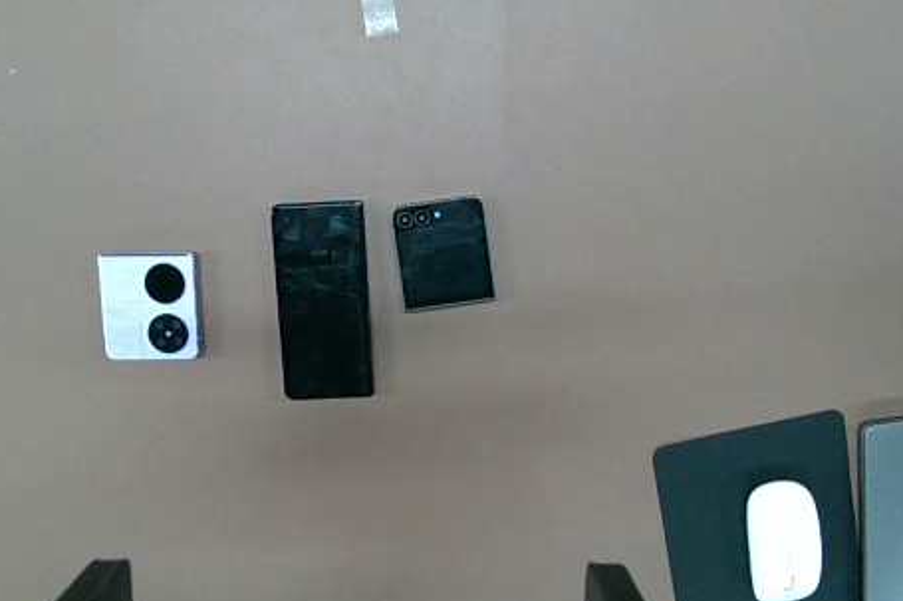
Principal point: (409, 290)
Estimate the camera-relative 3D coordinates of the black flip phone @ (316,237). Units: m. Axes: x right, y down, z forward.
(-0.071, -0.041, 0.594)

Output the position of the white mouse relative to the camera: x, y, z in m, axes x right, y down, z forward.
(0.314, 0.199, 0.638)

